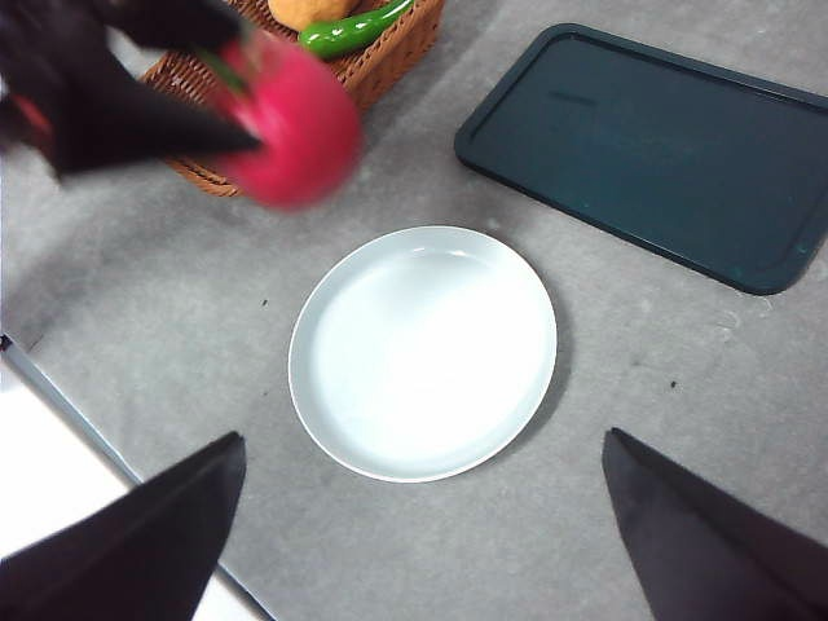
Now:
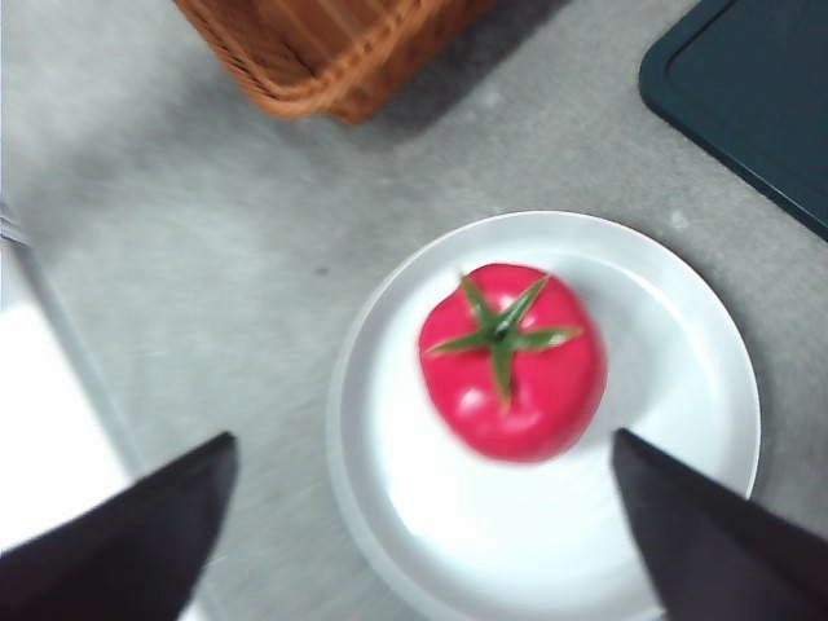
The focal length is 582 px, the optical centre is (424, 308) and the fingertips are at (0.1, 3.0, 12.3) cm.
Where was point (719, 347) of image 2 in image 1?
[527, 285]
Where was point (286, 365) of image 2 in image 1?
[245, 370]
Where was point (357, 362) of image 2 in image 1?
[302, 349]
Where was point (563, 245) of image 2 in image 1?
[426, 247]
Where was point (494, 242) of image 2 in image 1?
[382, 254]
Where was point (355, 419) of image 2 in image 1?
[307, 387]
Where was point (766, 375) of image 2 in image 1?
[558, 298]
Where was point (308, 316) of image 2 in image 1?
[257, 334]
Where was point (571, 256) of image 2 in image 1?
[432, 254]
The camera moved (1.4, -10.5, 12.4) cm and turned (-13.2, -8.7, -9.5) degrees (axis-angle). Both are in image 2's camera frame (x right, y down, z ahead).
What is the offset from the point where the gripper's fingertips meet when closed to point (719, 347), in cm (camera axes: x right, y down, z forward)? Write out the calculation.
Match in image 1: (527, 285)
Lens distortion: small
Without the rotation = (527, 285) rotated by (13.2, 8.7, 9.5) degrees = (641, 170)
Shift in y = 170 - 347 = -177 px
Pixels from centre = 170 - 308 = -138 px
Depth = (focal length × move down - pixels from centre × move ahead) / shift = (582 × (-10.5) - (-138) × 12.4) / (-177) = (-6111 - (-1711.2)) / (-177) = -4399.8 / (-177) = 24.9 cm
Right of the camera = (x - centre x) × depth / focal length = (719 - 424) × 24.9 / 582 = 12.6 cm
Down from the camera = (y - centre y) × depth / focal length = (347 - 308) × 24.9 / 582 = 1.7 cm
From the fingertips = (right, down, depth) - fingertips = (12.6, 1.7, 24.9) - (0.1, 3.0, 12.3) = (12.5, -1.3, 12.6) cm
Is that point where the fingertips would close? no
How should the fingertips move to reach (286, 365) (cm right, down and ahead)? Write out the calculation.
Match in image 1: (245, 370)
Lens distortion: small
Without the rotation = (245, 370) rotated by (13.2, 8.7, 9.5) degrees = (341, 213)
Shift in y = 213 - 365 = -152 px
Pixels from centre = 213 - 308 = -95 px
Depth = (focal length × move down - pixels from centre × move ahead) / shift = (582 × (-10.5) - (-95) × 12.4) / (-152) = (-6111 - (-1178)) / (-152) = -4933 / (-152) = 32.5 cm
Right of the camera = (x - centre x) × depth / focal length = (286 - 424) × 32.5 / 582 = -7.7 cm
Down from the camera = (y - centre y) × depth / focal length = (365 - 308) × 32.5 / 582 = 3.2 cm
From the fingertips = (right, down, depth) - fingertips = (-7.7, 3.2, 32.5) - (0.1, 3.0, 12.3) = (-7.8, 0.2, 20.2) cm
Is that point where the fingertips would close? no
